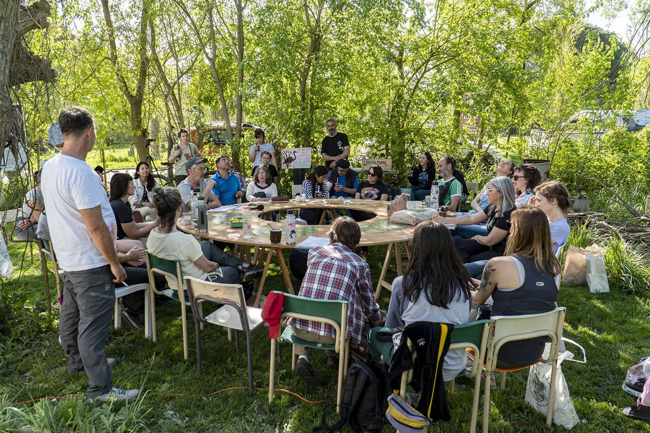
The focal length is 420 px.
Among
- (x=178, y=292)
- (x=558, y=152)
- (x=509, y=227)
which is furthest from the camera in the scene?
(x=558, y=152)

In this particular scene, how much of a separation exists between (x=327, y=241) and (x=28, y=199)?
2842 millimetres

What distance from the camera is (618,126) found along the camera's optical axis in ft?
24.7

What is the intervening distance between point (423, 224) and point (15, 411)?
2547 millimetres

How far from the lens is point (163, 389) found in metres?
2.91

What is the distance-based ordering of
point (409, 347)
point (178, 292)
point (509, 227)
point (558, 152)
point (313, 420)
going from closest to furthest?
point (409, 347) < point (313, 420) < point (178, 292) < point (509, 227) < point (558, 152)

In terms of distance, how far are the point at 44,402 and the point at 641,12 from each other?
350 inches

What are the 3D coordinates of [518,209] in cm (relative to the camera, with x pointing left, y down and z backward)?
(-126, -5, -272)

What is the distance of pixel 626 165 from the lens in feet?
24.0

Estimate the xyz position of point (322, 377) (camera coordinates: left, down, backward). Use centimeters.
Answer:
(2, 120, -310)

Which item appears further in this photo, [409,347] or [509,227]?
[509,227]

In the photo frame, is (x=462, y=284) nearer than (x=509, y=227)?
Yes

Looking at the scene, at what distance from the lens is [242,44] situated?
8.42 m

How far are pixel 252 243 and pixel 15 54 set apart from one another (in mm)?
2451

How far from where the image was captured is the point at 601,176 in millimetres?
7559

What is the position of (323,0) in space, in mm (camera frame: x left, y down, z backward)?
(35, -3925, -7578)

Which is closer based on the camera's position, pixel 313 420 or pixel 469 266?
pixel 313 420

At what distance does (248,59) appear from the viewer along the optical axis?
797 centimetres

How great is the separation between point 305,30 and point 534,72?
4.77 metres

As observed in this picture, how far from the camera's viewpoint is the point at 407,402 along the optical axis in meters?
2.37

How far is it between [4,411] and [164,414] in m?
0.91

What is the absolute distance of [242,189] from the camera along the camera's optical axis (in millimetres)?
6500

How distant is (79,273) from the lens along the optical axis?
259 centimetres
